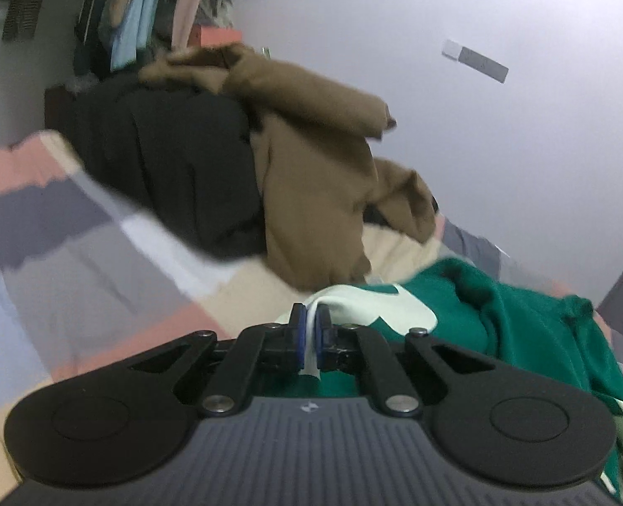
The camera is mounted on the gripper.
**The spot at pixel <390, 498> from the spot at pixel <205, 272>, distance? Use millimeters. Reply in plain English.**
About 356 mm.

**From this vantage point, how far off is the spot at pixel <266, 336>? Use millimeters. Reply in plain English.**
I'd say 100 mm.

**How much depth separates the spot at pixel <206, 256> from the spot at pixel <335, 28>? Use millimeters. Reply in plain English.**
Roughly 998 mm farther from the camera.

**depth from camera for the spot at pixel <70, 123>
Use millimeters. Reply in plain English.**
429 mm, roughly.

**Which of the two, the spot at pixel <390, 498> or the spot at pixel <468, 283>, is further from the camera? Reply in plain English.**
The more distant is the spot at pixel <468, 283>.

